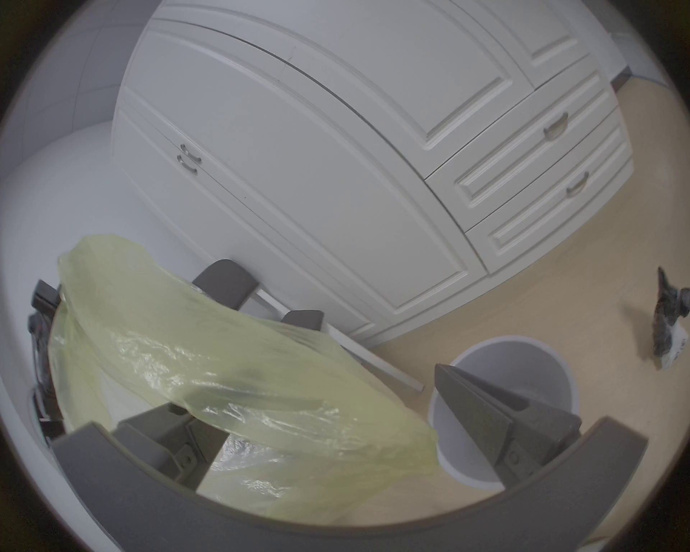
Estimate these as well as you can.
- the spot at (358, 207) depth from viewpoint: 18.5 inches
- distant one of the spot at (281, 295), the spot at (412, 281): The spot at (281, 295)
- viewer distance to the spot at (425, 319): 26.9 inches
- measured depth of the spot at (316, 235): 21.4 inches
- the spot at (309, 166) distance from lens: 16.7 inches
